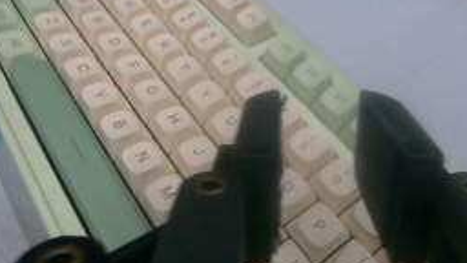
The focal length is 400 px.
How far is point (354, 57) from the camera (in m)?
0.259
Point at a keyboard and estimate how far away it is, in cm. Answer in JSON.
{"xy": [123, 44], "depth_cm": 18.8}
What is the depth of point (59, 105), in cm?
16.2
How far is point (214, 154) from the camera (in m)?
0.158
